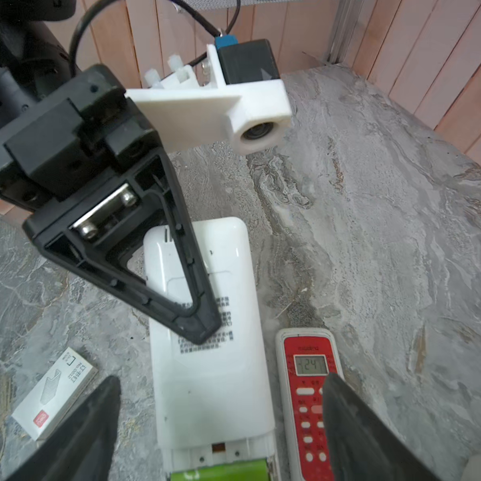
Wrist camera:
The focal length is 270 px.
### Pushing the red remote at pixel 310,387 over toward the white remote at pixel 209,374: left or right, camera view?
Left

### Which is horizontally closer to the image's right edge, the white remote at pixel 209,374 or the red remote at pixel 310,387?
The red remote

